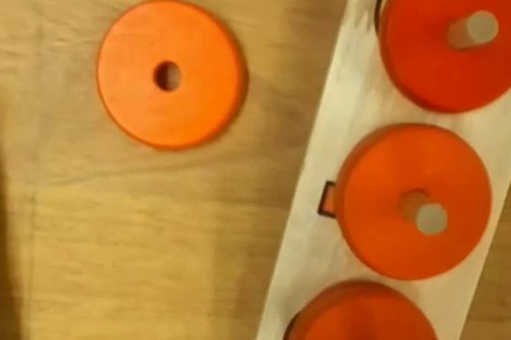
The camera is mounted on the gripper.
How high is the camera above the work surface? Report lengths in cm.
21.7 cm

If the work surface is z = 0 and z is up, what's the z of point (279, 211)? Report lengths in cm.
0.0 cm

